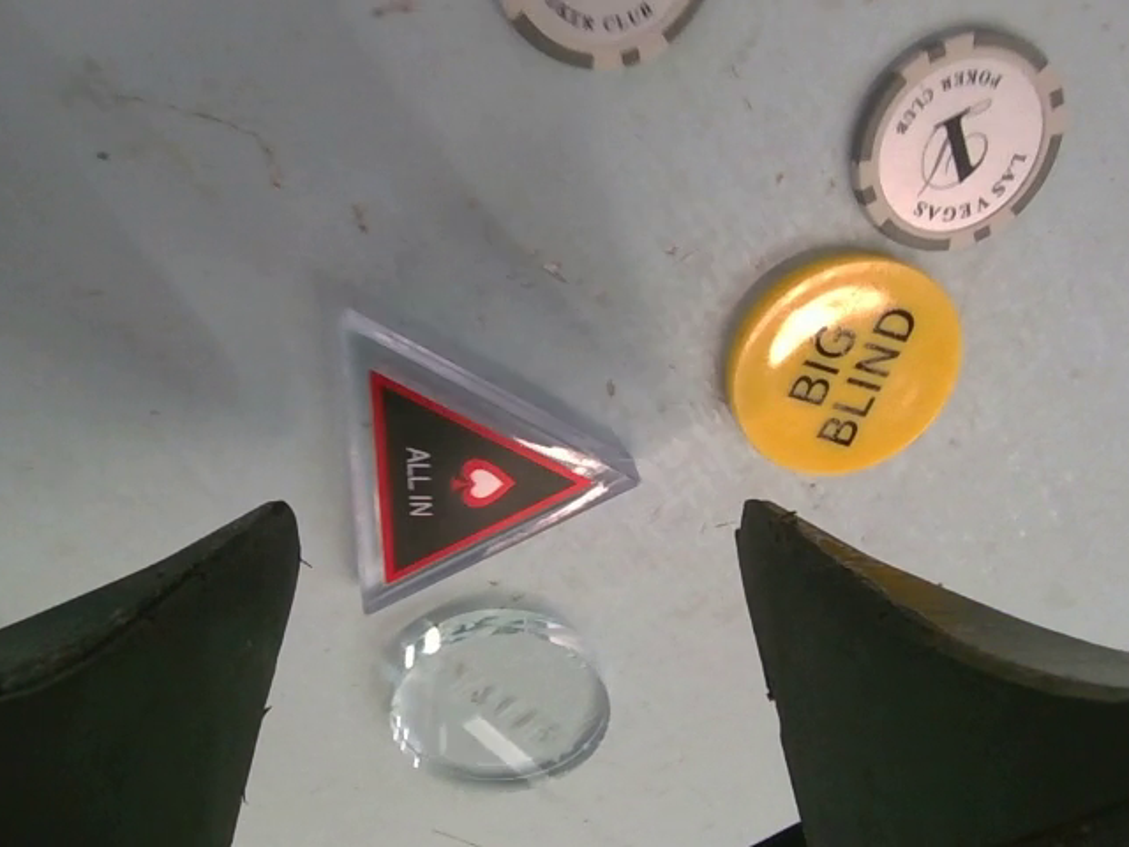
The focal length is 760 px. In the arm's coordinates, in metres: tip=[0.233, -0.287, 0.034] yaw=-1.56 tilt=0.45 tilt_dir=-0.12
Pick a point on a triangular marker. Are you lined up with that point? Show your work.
Triangular marker: at (475, 468)
Spot straight below the gripper: (512, 473)
Gap right in the image ≈ -0.008 m
Gap up in the image ≈ 0.002 m
Image right, in the arm's axes = (cos(yaw), sin(yaw)) = (cos(-1.56), sin(-1.56)) = (0.011, -1.000)
Image up, in the arm's axes = (-sin(yaw), cos(yaw)) = (1.000, 0.011)
Move = gap right · image right + gap up · image up = -0.008 · (0.011, -1.000) + 0.002 · (1.000, 0.011) = (0.002, 0.008) m
Target = tip + move = (0.233, -0.287) + (0.002, 0.008) = (0.235, -0.279) m
Length of the move = √(0.002² + 0.008²) = 0.008 m
Lined up (within 0.02 m)? 0.008 < 0.02, so yes
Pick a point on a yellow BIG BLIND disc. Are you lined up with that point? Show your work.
Yellow BIG BLIND disc: at (845, 357)
Spot straight below the gripper: (512, 473)
Gap right in the image ≈ 0.070 m
Gap up in the image ≈ 0.024 m
Image right, in the arm's axes = (cos(yaw), sin(yaw)) = (cos(-1.56), sin(-1.56)) = (0.011, -1.000)
Image up, in the arm's axes = (-sin(yaw), cos(yaw)) = (1.000, 0.011)
Move = gap right · image right + gap up · image up = 0.070 · (0.011, -1.000) + 0.024 · (1.000, 0.011) = (0.025, -0.070) m
Target = tip + move = (0.233, -0.287) + (0.025, -0.070) = (0.258, -0.357) m
Length of the move = √(0.025² + (-0.070)²) = 0.074 m
Lined up (within 0.02 m)? 0.074 ≥ 0.02, so no
